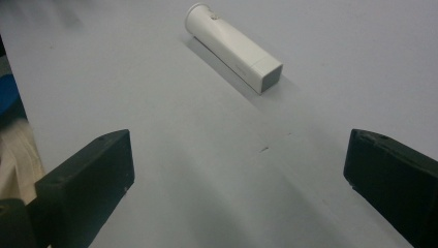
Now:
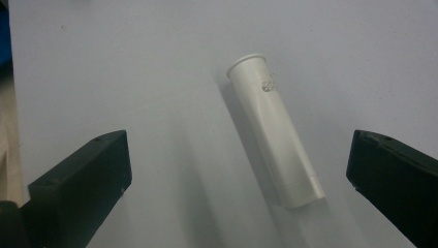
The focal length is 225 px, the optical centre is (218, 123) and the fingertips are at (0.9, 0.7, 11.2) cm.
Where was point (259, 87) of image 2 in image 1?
[208, 19]
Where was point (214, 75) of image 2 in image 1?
[179, 38]
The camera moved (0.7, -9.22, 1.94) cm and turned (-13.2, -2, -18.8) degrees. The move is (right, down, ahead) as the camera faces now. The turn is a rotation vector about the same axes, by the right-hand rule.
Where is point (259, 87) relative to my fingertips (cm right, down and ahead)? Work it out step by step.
Same point in image 1: (208, 19)
Lens distortion: small
Corrected for the turn = (208, 19) rotated by (13.2, 2, 18.8) degrees = (263, -48)
Shift in y = -48 − 87 = -135 px
Pixels from centre = -48 − 123 = -171 px
Depth = (focal length × move down − pixels from centre × move ahead) / shift = (225 × (-9.22) − (-171) × 1.94) / (-135) = (-2074.5 − (-331.74)) / (-135) = -1742.76 / (-135) = 12.9 cm
Right of the camera = (x − centre x) × depth / focal length = (259 − 218) × 12.9 / 225 = 2.4 cm
Down from the camera = (y − centre y) × depth / focal length = (87 − 123) × 12.9 / 225 = -2.1 cm
Offset = (right, down, depth) − fingertips = (2.4, -2.1, 12.9) − (0.9, 0.7, 11.2) = (1.5, -2.8, 1.7) cm
Between the fingers? no
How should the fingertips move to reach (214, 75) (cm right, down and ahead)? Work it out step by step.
Same point in image 1: (179, 38)
Lens distortion: small
Corrected for the turn = (179, 38) rotated by (13.2, 2, 18.8) degrees = (225, -35)
Shift in y = -35 − 75 = -110 px
Pixels from centre = -35 − 123 = -158 px
Depth = (focal length × move down − pixels from centre × move ahead) / shift = (225 × (-9.22) − (-158) × 1.94) / (-110) = (-2074.5 − (-306.52)) / (-110) = -1767.98 / (-110) = 16.1 cm
Right of the camera = (x − centre x) × depth / focal length = (214 − 218) × 16.1 / 225 = -0.3 cm
Down from the camera = (y − centre y) × depth / focal length = (75 − 123) × 16.1 / 225 = -3.4 cm
Offset = (right, down, depth) − fingertips = (-0.3, -3.4, 16.1) − (0.9, 0.7, 11.2) = (-1.2, -4.1, 4.9) cm
Between the fingers? no
